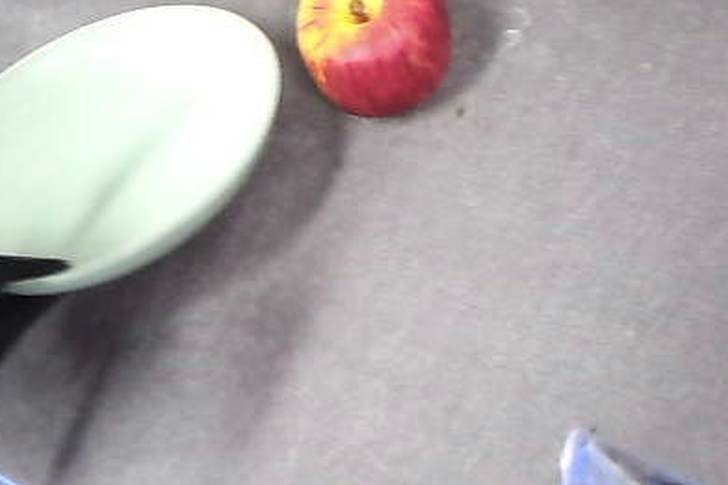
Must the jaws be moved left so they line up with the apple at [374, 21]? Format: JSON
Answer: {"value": false}
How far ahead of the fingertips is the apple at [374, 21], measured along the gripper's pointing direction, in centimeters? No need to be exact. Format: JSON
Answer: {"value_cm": 27}
